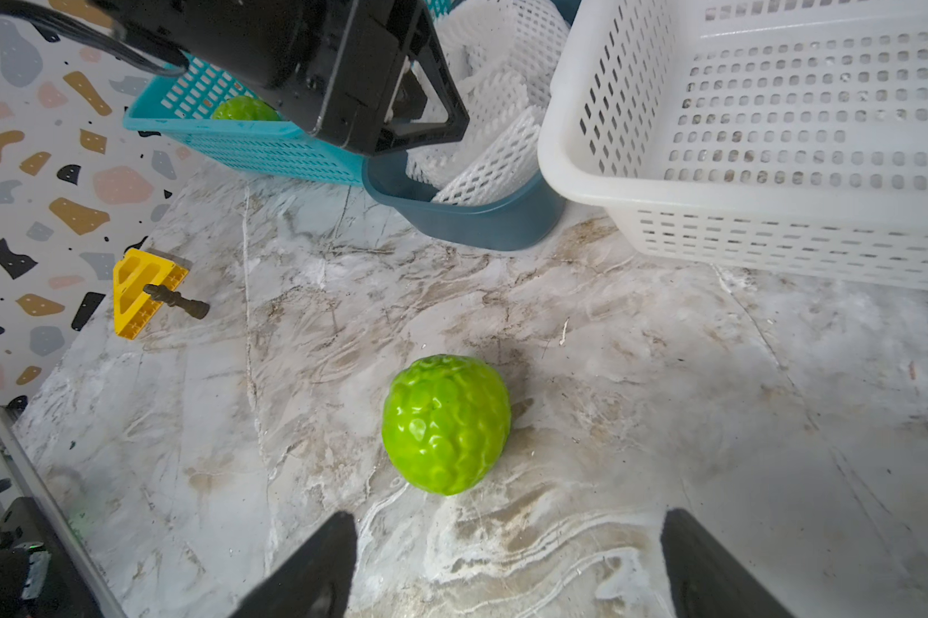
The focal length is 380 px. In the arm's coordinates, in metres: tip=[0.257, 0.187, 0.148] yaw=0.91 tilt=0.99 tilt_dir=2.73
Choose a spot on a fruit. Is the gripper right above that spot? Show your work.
Fruit: pixel (448, 401)
Going straight down, the gripper lands at: (598, 529)
Offset right in the picture ≈ -0.061 m
Offset up in the picture ≈ 0.054 m
Picture right, in the arm's axes = (cos(yaw), sin(yaw)) = (cos(0.91), sin(0.91)) = (0.614, 0.790)
Picture up, in the arm's axes = (-sin(yaw), cos(yaw)) = (-0.790, 0.614)
Move = offset right · picture right + offset up · picture up = -0.061 · (0.614, 0.790) + 0.054 · (-0.790, 0.614) = (-0.080, -0.015) m
Target = tip + move = (0.257, 0.187) + (-0.080, -0.015) = (0.177, 0.172) m
Distance to move = √((-0.080)² + (-0.015)²) = 0.081 m
Lined up (within 0.02 m)? 0.081 ≥ 0.02, so no
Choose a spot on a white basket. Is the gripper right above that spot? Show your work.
White basket: pixel (811, 128)
Going straight down, the gripper lands at: (598, 529)
Offset right in the picture ≈ 0.160 m
Offset up in the picture ≈ 0.217 m
Picture right, in the arm's axes = (cos(yaw), sin(yaw)) = (cos(0.91), sin(0.91)) = (0.614, 0.790)
Picture up, in the arm's axes = (-sin(yaw), cos(yaw)) = (-0.790, 0.614)
Move = offset right · picture right + offset up · picture up = 0.160 · (0.614, 0.790) + 0.217 · (-0.790, 0.614) = (-0.073, 0.260) m
Target = tip + move = (0.257, 0.187) + (-0.073, 0.260) = (0.184, 0.447) m
Distance to move = √((-0.073)² + 0.260²) = 0.270 m
Lined up (within 0.02 m)? 0.270 ≥ 0.02, so no
